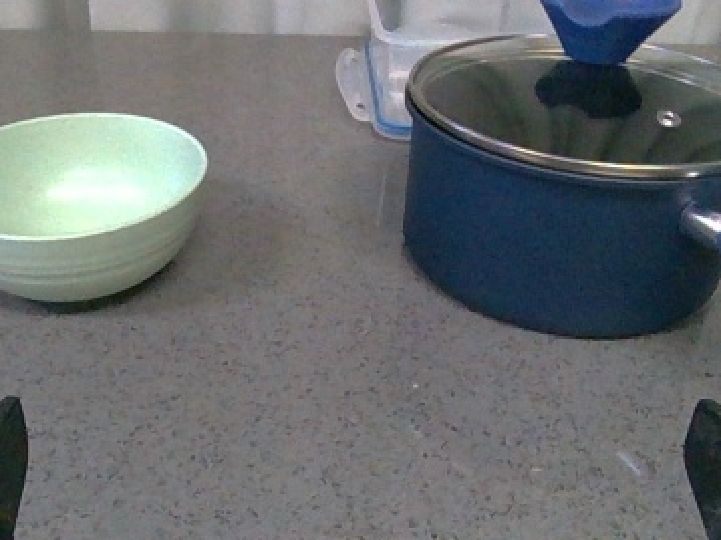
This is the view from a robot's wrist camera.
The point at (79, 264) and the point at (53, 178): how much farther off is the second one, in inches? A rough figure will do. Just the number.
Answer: 3
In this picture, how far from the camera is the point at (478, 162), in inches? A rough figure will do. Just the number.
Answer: 14
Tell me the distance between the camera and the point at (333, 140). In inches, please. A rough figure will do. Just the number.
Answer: 22
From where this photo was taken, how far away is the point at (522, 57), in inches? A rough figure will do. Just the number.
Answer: 17
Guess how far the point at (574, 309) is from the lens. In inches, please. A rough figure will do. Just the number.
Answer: 15
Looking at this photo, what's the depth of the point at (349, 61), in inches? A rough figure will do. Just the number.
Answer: 27
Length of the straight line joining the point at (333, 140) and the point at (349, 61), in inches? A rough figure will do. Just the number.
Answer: 6
